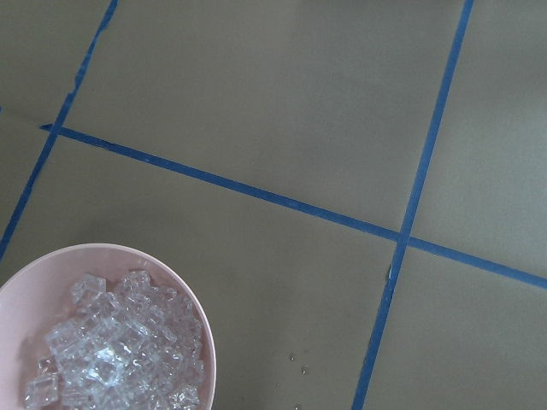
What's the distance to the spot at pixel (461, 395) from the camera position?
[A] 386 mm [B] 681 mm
[A] 386 mm
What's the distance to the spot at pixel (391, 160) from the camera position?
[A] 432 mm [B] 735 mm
[A] 432 mm
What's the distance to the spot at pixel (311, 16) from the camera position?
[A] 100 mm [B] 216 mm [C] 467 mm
[C] 467 mm
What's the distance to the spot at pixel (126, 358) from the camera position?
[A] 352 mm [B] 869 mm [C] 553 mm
[A] 352 mm
